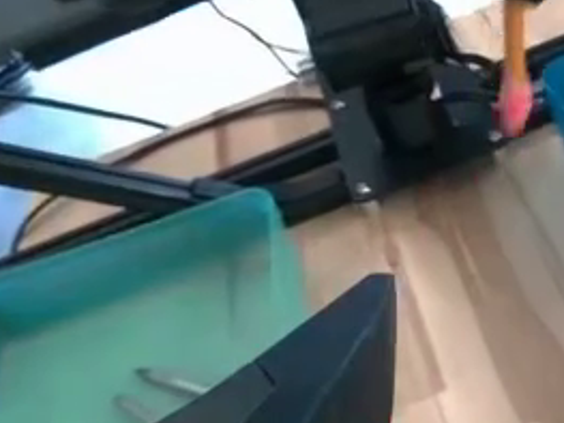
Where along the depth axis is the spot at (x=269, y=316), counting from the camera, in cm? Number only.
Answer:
50
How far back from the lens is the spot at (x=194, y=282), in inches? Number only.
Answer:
22
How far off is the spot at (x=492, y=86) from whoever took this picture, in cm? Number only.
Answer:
53
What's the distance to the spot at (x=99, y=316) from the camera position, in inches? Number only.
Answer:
22
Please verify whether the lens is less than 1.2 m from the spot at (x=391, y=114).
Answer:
yes
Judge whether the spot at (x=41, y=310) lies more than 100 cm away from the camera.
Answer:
no
